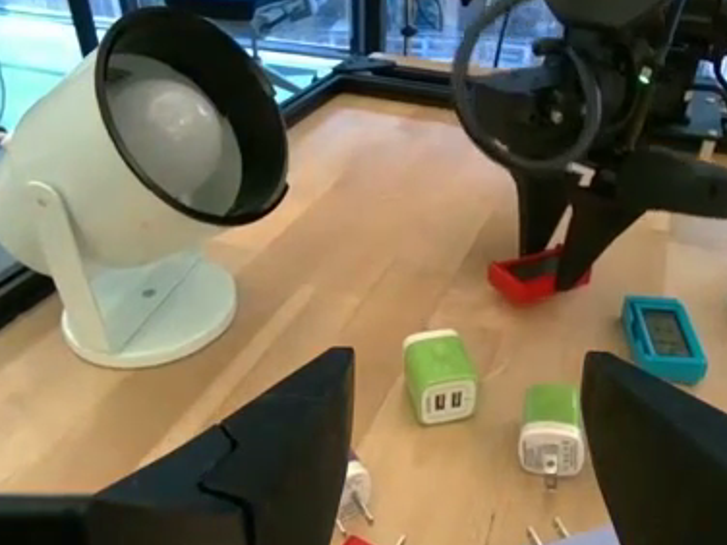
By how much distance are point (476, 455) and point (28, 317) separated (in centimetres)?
29.2

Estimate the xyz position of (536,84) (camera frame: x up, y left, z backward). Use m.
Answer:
(0.100, -0.092, -0.325)

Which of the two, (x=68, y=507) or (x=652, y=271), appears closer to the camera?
(x=68, y=507)

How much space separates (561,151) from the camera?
337 mm

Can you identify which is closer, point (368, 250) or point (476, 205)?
point (368, 250)

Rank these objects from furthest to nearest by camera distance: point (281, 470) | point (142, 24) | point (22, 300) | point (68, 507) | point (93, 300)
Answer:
1. point (22, 300)
2. point (93, 300)
3. point (142, 24)
4. point (281, 470)
5. point (68, 507)

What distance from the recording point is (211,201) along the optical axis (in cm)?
34.6

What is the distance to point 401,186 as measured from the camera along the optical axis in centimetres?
55.7

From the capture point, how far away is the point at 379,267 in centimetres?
44.9

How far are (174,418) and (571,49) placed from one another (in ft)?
0.93

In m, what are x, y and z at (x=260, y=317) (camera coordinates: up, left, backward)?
(-0.029, 0.065, -0.404)

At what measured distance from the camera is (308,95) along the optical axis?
2.297 ft

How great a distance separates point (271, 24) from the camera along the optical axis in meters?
2.84

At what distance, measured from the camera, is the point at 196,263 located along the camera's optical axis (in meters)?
0.44

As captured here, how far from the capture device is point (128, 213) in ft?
0.96

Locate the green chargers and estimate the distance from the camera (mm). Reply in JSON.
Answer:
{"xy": [441, 377], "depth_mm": 315}

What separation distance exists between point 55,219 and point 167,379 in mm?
106

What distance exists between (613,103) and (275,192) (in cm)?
19.1
